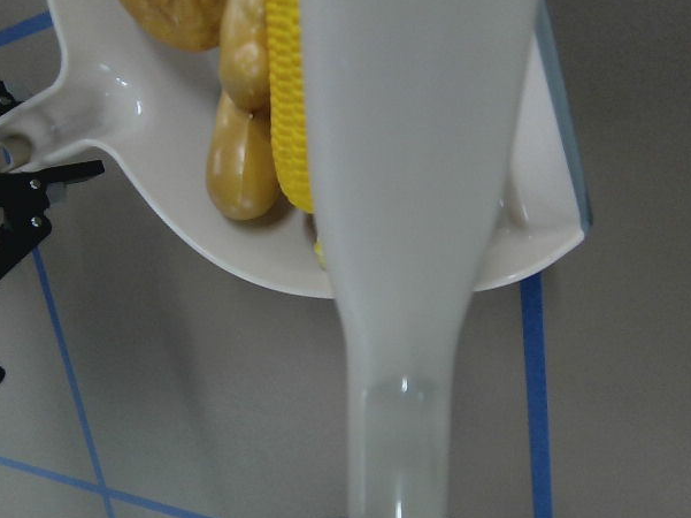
Give the depth of the spot at pixel x=494, y=332 relative to the camera. Measure in mm. That's 277 millimeters.
Which lies at a shorter distance from the camera: the spot at pixel x=17, y=487 or the spot at pixel x=79, y=5? The spot at pixel x=79, y=5, by the look of it.
distance from camera to the spot at pixel x=274, y=141 in mm? Its depth is about 187 millimeters.
Checking: how far is the spot at pixel x=405, y=385 from my camera right now in mm? Looks like 118 millimeters.
